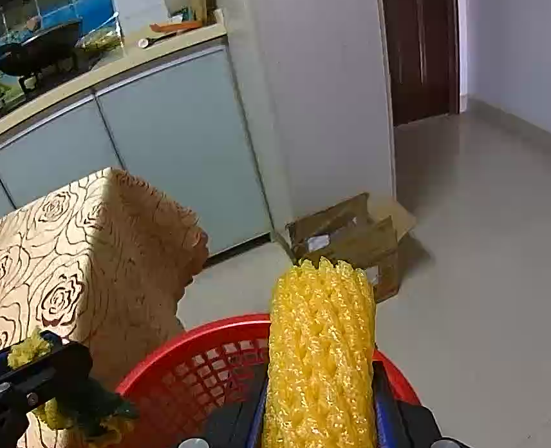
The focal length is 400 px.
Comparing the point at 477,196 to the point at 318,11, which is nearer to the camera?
the point at 318,11

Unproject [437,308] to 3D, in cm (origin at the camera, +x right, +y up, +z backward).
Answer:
(45.2, -23.1, -102.8)

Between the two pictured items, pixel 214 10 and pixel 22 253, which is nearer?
pixel 22 253

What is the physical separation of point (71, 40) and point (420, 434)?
4.520 ft

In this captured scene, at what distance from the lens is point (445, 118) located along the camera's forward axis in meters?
2.04

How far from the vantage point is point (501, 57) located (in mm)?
1701

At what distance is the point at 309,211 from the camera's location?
1.07 m

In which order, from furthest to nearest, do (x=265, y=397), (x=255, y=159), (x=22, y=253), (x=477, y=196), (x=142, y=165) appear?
1. (x=477, y=196)
2. (x=255, y=159)
3. (x=142, y=165)
4. (x=22, y=253)
5. (x=265, y=397)

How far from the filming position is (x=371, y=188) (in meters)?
1.10

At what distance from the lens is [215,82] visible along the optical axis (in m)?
1.06

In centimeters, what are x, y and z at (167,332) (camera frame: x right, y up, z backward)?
(-15.0, -14.3, -51.1)

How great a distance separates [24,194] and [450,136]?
1.85m

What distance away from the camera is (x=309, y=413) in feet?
0.27

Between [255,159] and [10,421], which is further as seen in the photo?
[255,159]

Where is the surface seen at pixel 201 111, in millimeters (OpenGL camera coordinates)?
(-213, 323, -1091)

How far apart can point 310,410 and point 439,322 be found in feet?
3.37

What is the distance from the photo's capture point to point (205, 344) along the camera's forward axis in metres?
0.26

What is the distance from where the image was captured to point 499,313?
0.96m

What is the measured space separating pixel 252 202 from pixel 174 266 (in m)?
0.67

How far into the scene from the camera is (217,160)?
3.896 ft

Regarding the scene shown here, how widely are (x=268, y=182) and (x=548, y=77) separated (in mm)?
1437

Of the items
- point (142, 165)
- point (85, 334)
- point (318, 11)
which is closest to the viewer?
point (85, 334)

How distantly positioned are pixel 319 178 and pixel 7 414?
96.6cm
